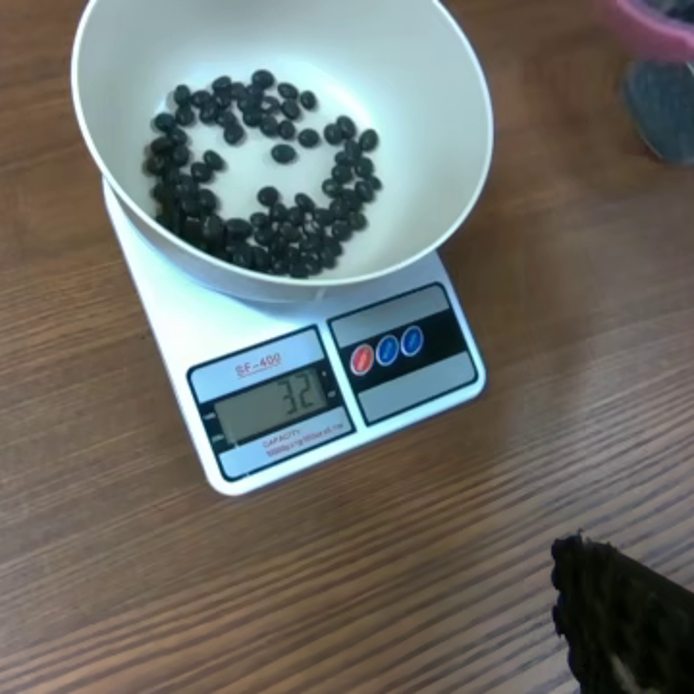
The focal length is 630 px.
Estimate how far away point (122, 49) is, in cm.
25.6
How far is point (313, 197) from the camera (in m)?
0.303
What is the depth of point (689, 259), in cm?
39.0
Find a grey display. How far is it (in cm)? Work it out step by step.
Pixel: (288, 398)
Edge pixels: (222, 424), (321, 386)
Apparent span = sqrt((321 - 222)**2 + (424 - 386)**2) = 106 px
True span ~ 5.0 cm
Distance = focal length * true span / apparent span = 630 * 5.0 / 106 = 29.7 cm
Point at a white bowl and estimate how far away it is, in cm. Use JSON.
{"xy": [382, 58], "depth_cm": 29.9}
